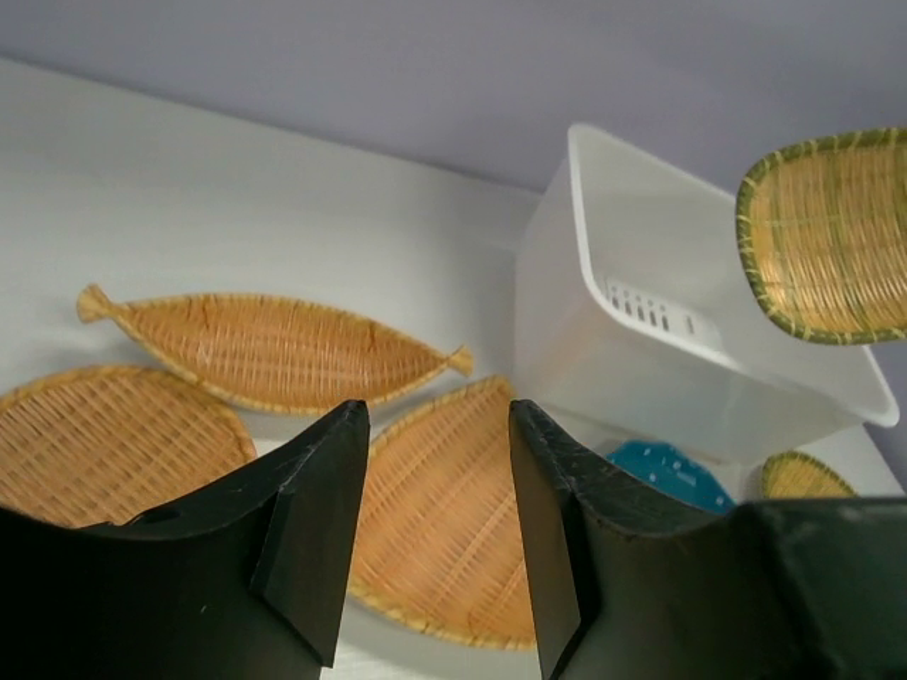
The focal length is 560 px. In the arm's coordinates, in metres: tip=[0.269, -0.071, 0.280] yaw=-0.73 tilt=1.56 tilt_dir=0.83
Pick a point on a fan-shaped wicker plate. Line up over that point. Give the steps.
Fan-shaped wicker plate: at (440, 565)
Going straight down, the gripper lands at: (276, 619)
Offset right in the picture ≈ 0.109 m
Offset up in the picture ≈ 0.045 m
Picture right, in the arm's axes = (cos(yaw), sin(yaw)) = (cos(-0.73), sin(-0.73)) = (0.745, -0.667)
Picture up, in the arm's axes = (-sin(yaw), cos(yaw)) = (0.667, 0.745)
Move = offset right × picture right + offset up × picture up = 0.109 × (0.745, -0.667) + 0.045 × (0.667, 0.745) = (0.111, -0.039) m
New position = tip + move = (0.269, -0.071) + (0.111, -0.039) = (0.380, -0.110) m
Distance to move = √(0.111² + (-0.039)²) = 0.118 m
Lined up to begin with (within 0.02 m)? 0.118 ≥ 0.02, so no
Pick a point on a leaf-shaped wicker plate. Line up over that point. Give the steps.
Leaf-shaped wicker plate: at (265, 353)
Going straight down, the gripper lands at: (276, 619)
Offset right in the picture ≈ -0.045 m
Offset up in the picture ≈ 0.193 m
Picture right, in the arm's axes = (cos(yaw), sin(yaw)) = (cos(-0.73), sin(-0.73)) = (0.745, -0.667)
Picture up, in the arm's axes = (-sin(yaw), cos(yaw)) = (0.667, 0.745)
Move = offset right × picture right + offset up × picture up = -0.045 × (0.745, -0.667) + 0.193 × (0.667, 0.745) = (0.095, 0.174) m
New position = tip + move = (0.269, -0.071) + (0.095, 0.174) = (0.364, 0.103) m
Distance to move = √(0.095² + 0.174²) = 0.198 m
Lined up to begin with (within 0.02 m)? 0.198 ≥ 0.02, so no
